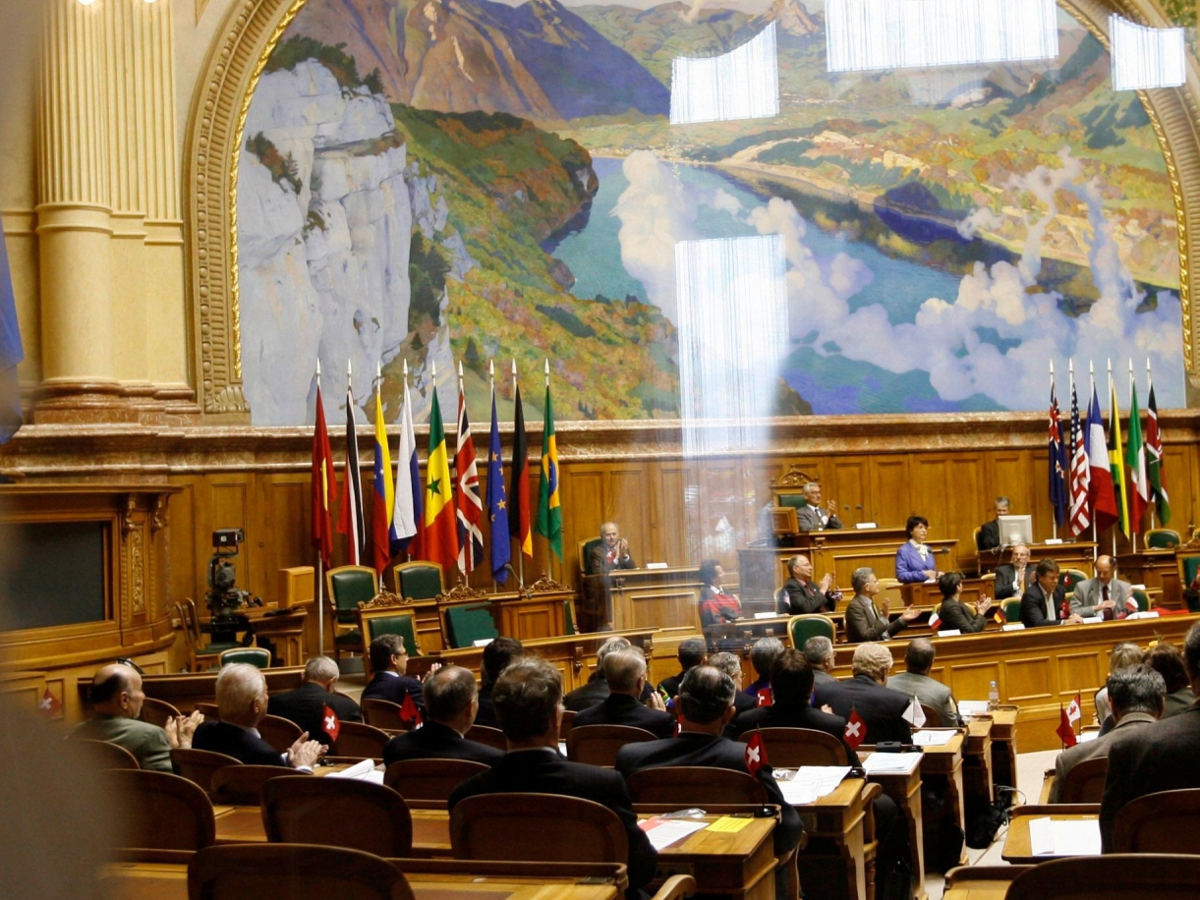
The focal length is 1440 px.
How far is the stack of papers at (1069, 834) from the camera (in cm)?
310.5
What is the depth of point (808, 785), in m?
4.531
